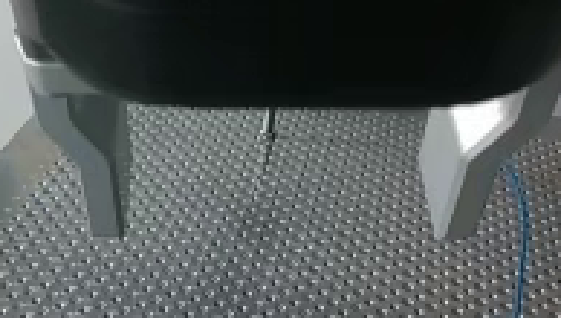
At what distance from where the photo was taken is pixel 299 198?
33.50 inches

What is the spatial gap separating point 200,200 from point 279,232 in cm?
8.4

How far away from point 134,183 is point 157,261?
0.122 m

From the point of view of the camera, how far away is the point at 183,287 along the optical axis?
0.718m

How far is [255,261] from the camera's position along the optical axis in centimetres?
76.0

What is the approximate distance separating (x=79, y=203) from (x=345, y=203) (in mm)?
254

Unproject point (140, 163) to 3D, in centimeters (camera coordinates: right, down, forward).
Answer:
(-14.1, 0.4, 87.4)

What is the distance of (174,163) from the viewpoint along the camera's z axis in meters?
0.880

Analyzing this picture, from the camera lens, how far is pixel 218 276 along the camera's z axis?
0.736 metres

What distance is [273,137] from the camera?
94.9cm

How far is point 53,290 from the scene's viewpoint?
696mm

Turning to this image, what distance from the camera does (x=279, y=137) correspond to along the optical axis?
0.950 m

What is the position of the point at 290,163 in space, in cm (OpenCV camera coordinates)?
(1.0, 0.5, 90.6)

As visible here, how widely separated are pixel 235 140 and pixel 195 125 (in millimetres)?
50

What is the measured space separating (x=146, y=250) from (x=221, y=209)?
95mm

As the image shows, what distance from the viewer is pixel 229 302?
708mm

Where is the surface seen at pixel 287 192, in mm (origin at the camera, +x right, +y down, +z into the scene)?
(7, 33, 859)
